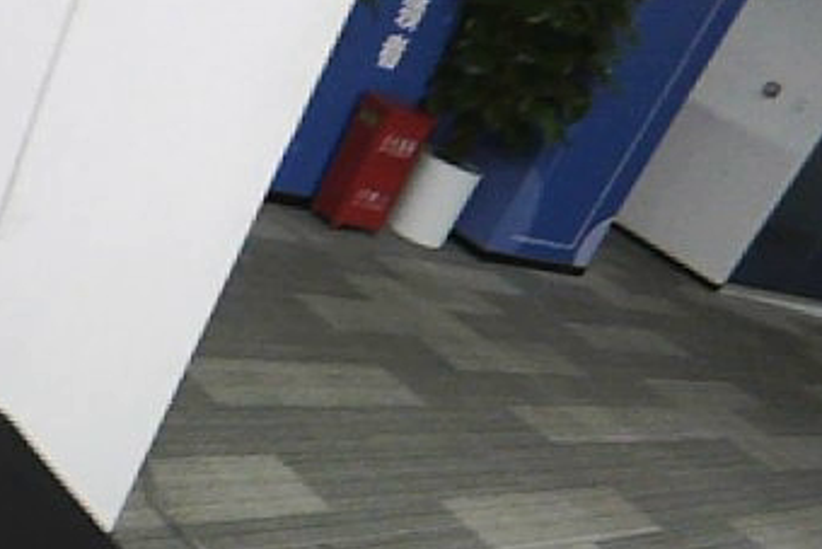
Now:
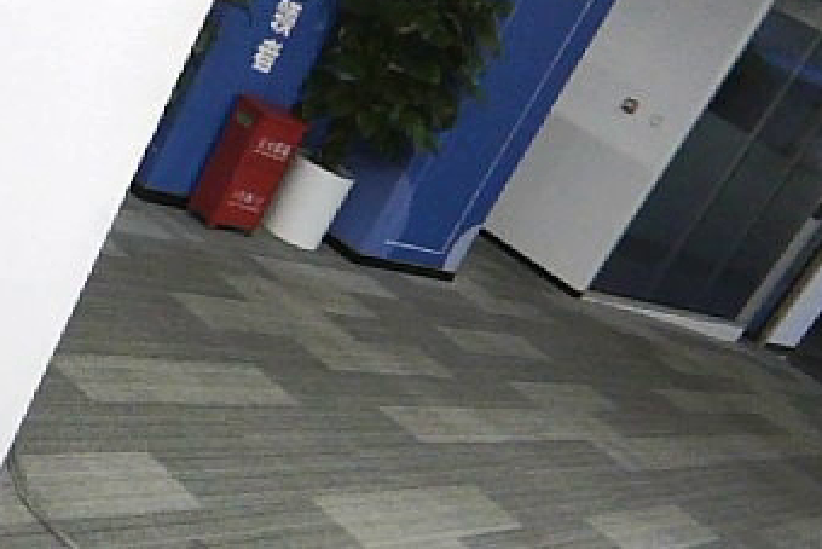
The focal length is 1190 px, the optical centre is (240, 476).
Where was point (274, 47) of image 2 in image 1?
[400, 42]
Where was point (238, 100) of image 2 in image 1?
[362, 98]
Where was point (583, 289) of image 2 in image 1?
[722, 281]
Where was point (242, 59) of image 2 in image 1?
[368, 56]
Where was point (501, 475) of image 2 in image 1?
[638, 476]
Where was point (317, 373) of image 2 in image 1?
[444, 373]
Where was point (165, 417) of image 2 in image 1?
[291, 418]
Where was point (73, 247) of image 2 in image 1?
[212, 250]
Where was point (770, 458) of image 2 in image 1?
out of view
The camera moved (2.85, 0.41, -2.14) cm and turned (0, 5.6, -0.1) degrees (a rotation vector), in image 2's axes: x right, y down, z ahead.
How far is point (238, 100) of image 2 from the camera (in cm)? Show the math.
In image 1: (362, 98)
Lens distortion: small
Corrected for the turn = (362, 98) rotated by (0, -5.6, 0.1) degrees = (246, 100)
Parallax in x = 246 - 238 = 8 px, too small to triangulate
Depth: about 478.1 cm
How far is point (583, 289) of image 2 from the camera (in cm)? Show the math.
In image 1: (722, 281)
Lens distortion: small
Corrected for the turn = (722, 281) rotated by (0, -5.6, 0.1) degrees = (592, 288)
Parallax in x = 592 - 583 = 9 px, too small to triangulate
Depth: about 683.3 cm
